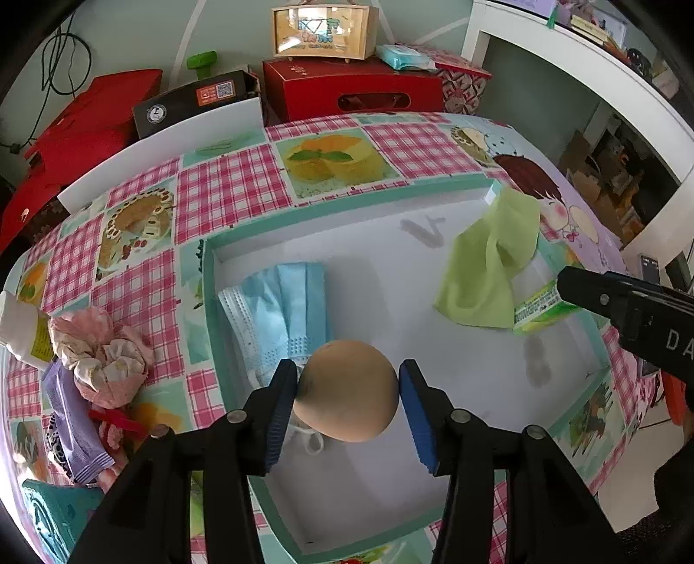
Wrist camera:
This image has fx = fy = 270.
In this picture, how far from the camera is pixel (324, 163), in centimetres? Number only.

25.9

Which is nearer in depth, pixel (374, 475) or pixel (410, 118)?

pixel (374, 475)

How far back from the lens is pixel (388, 507), in centimetres? Number only.

12.7

Compute the norm of the vector from pixel (324, 163) to pixel (315, 234). (Unit: centimetres) Number only.

10.4

Between pixel (388, 507) and pixel (410, 118), what's the distance, in centimetres? Number only.

45.2

Estimate how far from the lens pixel (464, 261) is. (Unit: centimetres) Number only.

20.0

